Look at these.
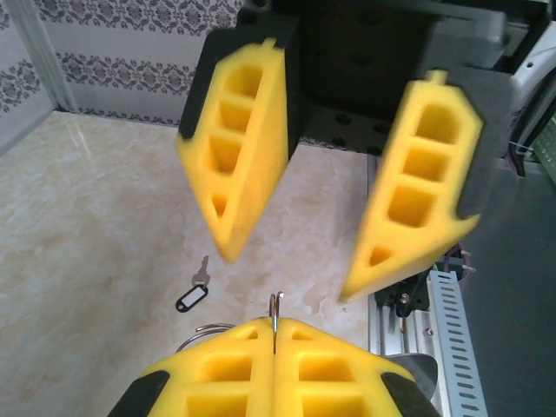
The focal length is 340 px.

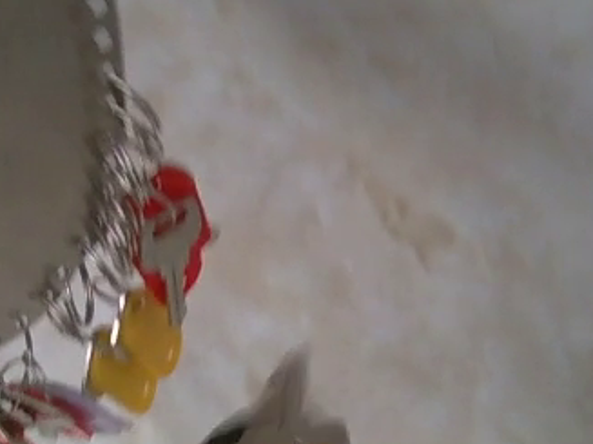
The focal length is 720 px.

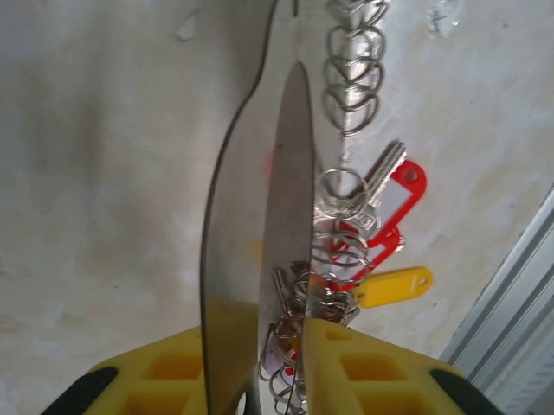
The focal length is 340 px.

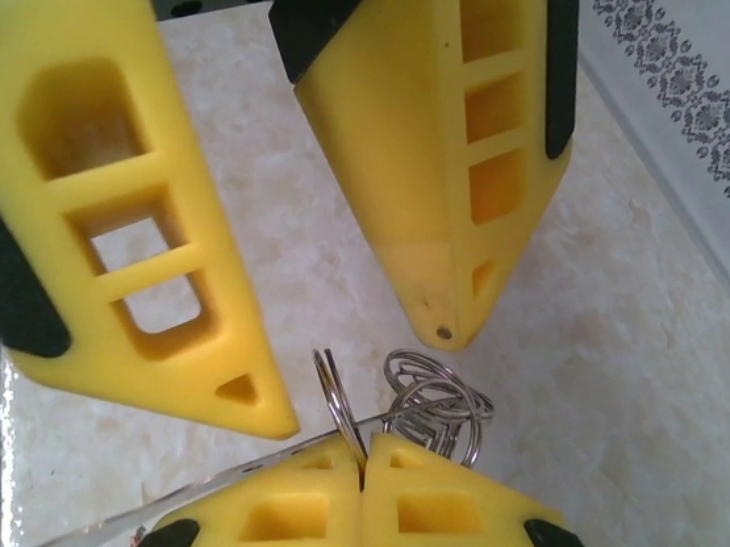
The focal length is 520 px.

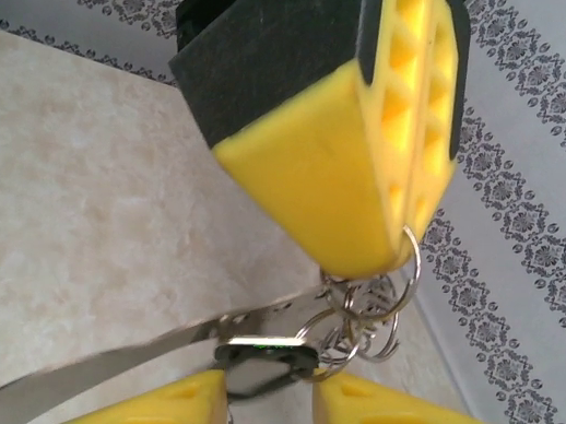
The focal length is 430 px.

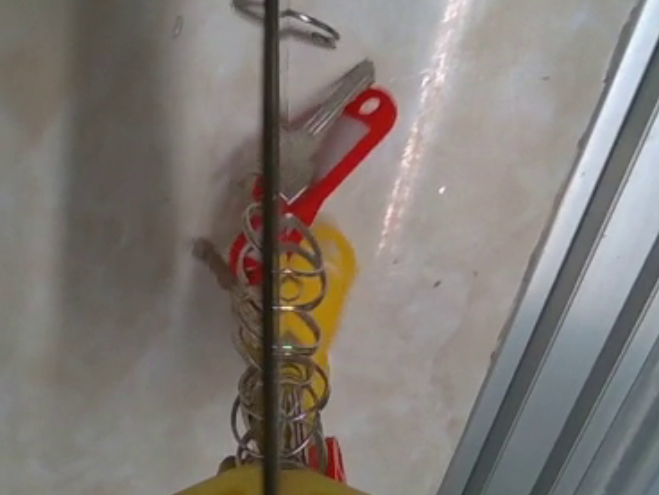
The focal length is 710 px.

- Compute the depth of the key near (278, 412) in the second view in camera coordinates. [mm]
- 332 mm.
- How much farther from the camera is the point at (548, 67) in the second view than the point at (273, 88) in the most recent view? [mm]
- 217 mm.
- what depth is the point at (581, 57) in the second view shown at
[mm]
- 417 mm.
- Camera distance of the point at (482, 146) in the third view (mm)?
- 161 mm.
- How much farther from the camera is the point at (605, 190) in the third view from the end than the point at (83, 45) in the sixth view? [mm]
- 433 mm.
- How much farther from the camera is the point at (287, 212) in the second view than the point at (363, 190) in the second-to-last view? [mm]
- 306 mm.
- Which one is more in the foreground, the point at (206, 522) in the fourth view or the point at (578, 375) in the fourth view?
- The point at (206, 522) in the fourth view.
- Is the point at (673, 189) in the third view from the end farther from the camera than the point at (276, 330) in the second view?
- Yes.
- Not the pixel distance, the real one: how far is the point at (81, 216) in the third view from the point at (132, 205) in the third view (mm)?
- 22 mm.
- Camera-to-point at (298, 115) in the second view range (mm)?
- 415 mm.
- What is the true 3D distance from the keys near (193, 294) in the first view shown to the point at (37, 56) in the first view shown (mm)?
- 670 mm.
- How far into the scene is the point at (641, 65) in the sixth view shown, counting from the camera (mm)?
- 214 mm.
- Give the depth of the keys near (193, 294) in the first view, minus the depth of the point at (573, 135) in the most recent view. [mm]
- 242 mm.
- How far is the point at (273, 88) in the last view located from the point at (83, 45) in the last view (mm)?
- 53 mm.
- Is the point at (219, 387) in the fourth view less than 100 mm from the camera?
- Yes.
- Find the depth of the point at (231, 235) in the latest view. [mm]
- 219 mm.
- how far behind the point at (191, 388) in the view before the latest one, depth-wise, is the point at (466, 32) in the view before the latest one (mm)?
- 31 mm.
